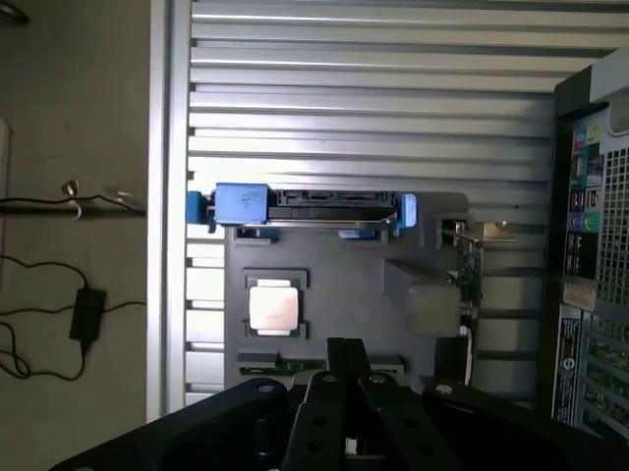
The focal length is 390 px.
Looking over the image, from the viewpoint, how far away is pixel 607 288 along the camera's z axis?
281 mm

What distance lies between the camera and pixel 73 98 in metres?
1.198

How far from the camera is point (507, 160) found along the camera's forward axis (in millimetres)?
347

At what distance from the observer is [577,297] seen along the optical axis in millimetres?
311

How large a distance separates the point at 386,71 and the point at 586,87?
15.6 cm

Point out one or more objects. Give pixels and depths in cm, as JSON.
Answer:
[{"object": "ram", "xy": [270, 365], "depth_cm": 32.8}, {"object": "gray holder", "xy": [344, 285], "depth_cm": 34.7}]

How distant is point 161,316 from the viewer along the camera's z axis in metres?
0.359

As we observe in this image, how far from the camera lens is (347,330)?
0.348m

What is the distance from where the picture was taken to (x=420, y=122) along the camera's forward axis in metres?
0.348

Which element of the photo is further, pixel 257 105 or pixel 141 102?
pixel 141 102

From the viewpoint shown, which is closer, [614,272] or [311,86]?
[614,272]

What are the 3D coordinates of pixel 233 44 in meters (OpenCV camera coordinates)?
(-0.073, -0.179, 0.351)

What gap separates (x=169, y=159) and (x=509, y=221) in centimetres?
31.7

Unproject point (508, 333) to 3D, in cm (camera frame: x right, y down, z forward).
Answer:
(18.0, 8.6, 35.4)

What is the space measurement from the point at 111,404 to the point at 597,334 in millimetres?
1334

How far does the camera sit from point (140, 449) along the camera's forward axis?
0.076 m

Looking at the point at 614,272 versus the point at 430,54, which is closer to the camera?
the point at 614,272

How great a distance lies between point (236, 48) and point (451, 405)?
350mm
